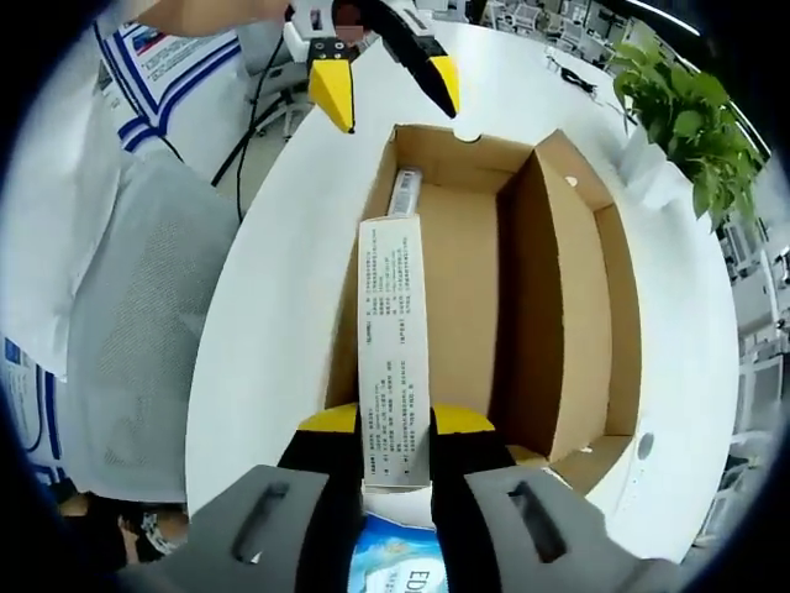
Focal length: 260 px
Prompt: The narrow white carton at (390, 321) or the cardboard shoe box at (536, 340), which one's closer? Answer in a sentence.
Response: In this photo, of the cardboard shoe box at (536, 340) and the narrow white carton at (390, 321), the one closer to the camera is the narrow white carton.

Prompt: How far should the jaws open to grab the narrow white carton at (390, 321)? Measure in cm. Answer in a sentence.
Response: The real-world width of the narrow white carton at (390, 321) is close to 2.6 cm.

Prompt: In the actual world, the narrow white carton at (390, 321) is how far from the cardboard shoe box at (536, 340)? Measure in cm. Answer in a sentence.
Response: From the narrow white carton at (390, 321) to the cardboard shoe box at (536, 340) it is 15.2 cm.

